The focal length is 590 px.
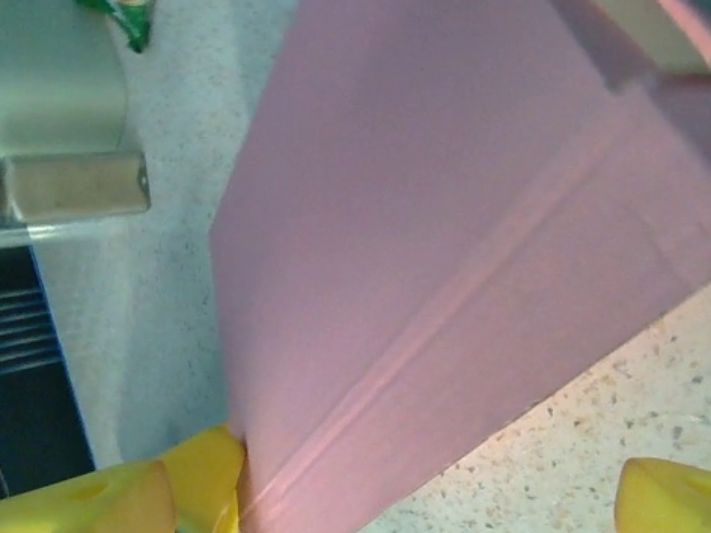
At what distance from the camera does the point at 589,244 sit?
0.260ft

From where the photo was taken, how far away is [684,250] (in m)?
0.069

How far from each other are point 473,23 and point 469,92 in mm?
13

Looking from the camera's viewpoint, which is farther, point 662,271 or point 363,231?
point 363,231

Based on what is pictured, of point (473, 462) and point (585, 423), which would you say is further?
point (473, 462)

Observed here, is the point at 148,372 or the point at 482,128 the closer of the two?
the point at 482,128

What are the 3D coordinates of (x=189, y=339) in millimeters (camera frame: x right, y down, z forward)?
(-112, 50, 405)

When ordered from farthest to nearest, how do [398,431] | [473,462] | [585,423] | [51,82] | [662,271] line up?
[51,82]
[473,462]
[585,423]
[398,431]
[662,271]

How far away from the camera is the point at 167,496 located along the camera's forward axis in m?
0.096

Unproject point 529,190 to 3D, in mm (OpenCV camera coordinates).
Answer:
(27, -12, 89)

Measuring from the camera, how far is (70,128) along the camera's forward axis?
1.381ft

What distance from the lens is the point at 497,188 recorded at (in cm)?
9.6

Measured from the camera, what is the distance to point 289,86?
0.194 meters

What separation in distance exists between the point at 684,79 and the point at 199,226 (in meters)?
0.320

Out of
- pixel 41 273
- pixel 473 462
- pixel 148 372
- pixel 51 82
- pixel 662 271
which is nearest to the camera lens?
pixel 662 271

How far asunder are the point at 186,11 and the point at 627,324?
0.324 m

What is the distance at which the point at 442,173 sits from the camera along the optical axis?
0.111 m

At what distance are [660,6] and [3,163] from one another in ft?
1.214

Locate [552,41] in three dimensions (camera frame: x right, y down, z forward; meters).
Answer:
(0.029, -0.034, 0.087)

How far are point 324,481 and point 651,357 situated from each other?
0.090 meters

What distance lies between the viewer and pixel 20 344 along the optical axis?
80.8 centimetres

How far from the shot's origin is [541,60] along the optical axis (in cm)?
8.8

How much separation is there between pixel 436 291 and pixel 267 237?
0.349 ft
